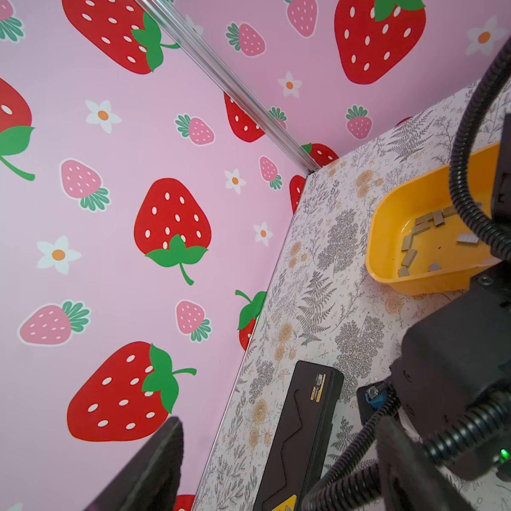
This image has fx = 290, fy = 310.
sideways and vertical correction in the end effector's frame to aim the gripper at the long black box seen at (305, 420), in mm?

Right by 39 millimetres, down by 293 millimetres.

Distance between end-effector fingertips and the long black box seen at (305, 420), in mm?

370 millimetres.

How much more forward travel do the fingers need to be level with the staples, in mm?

364 millimetres.

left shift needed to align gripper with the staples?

No.

